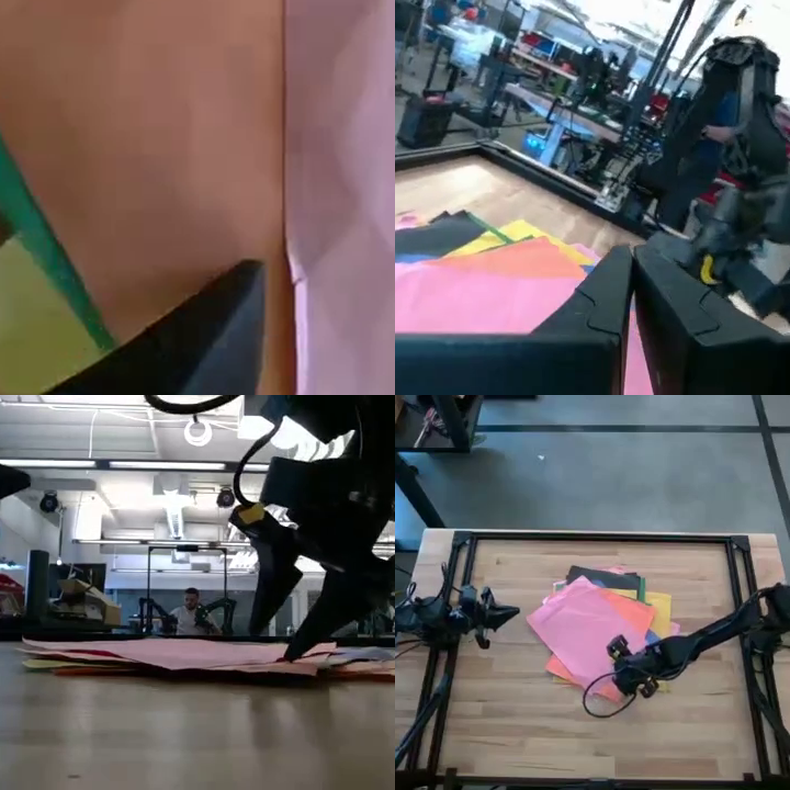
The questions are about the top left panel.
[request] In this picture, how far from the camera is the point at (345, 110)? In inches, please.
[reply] Approximately 4.6 in.
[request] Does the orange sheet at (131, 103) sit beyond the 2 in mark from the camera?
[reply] yes
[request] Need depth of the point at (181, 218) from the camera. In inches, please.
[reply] Close to 4.4 in.
